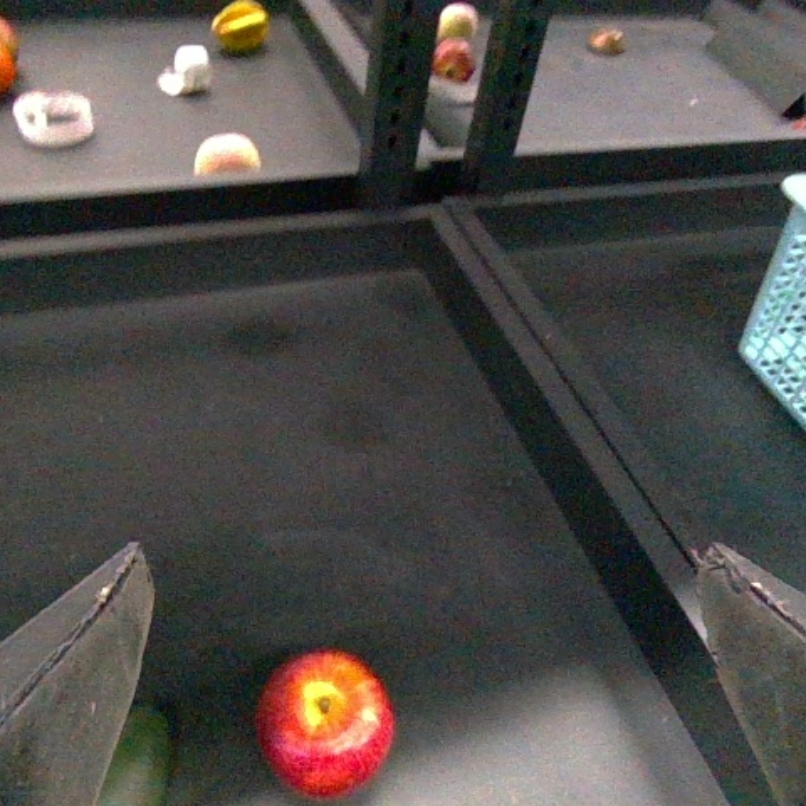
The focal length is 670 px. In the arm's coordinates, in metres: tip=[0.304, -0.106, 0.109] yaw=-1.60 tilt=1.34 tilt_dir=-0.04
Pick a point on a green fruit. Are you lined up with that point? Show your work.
Green fruit: pixel (138, 759)
Where the gripper would land if it went straight down: below the picture
Offset right in the picture ~ -0.108 m
Offset up in the picture ~ 0.070 m
Picture right, in the arm's axes = (cos(yaw), sin(yaw)) = (cos(-1.60), sin(-1.60)) = (-0.029, -1.000)
Picture up, in the arm's axes = (-sin(yaw), cos(yaw)) = (1.000, -0.029)
Move = offset right * picture right + offset up * picture up = -0.108 * (-0.029, -1.000) + 0.070 * (1.000, -0.029) = (0.073, 0.106) m
Target = tip + move = (0.304, -0.106) + (0.073, 0.106) = (0.377, 0.000) m
Distance to move = sqrt(0.073**2 + 0.106**2) = 0.129 m
Lined up (within 0.02 m)? 0.129 >= 0.02, so no
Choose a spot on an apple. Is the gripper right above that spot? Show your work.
Apple: pixel (324, 722)
Where the gripper would land if it went straight down: below the picture
Offset right in the picture ~ -0.010 m
Offset up in the picture ~ 0.090 m
Picture right, in the arm's axes = (cos(yaw), sin(yaw)) = (cos(-1.60), sin(-1.60)) = (-0.029, -1.000)
Picture up, in the arm's axes = (-sin(yaw), cos(yaw)) = (1.000, -0.029)
Move = offset right * picture right + offset up * picture up = -0.010 * (-0.029, -1.000) + 0.090 * (1.000, -0.029) = (0.090, 0.007) m
Target = tip + move = (0.304, -0.106) + (0.090, 0.007) = (0.394, -0.099) m
Distance to move = sqrt(0.090**2 + 0.007**2) = 0.090 m
Lined up (within 0.02 m)? 0.090 >= 0.02, so no
